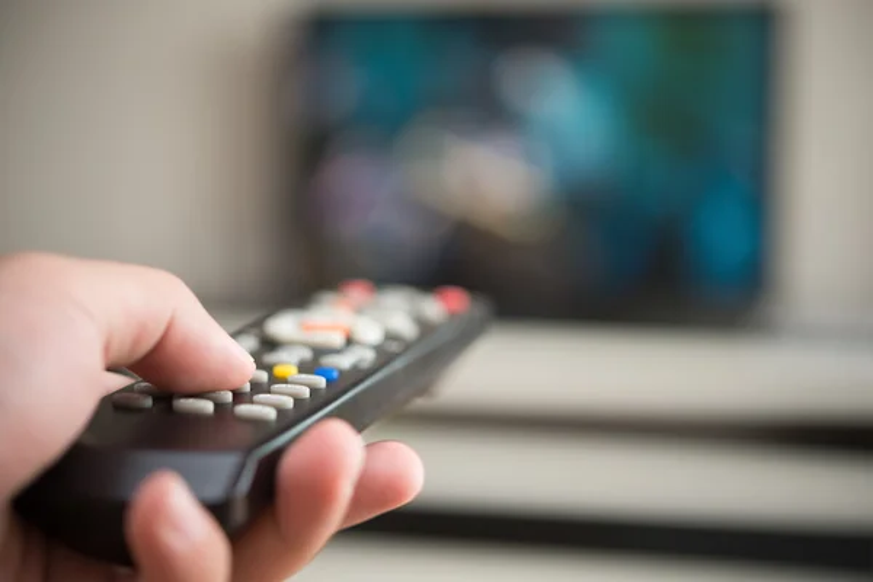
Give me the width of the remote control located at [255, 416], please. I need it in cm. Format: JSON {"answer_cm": 4.1}
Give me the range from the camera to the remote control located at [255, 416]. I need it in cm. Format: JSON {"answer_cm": 36.3}
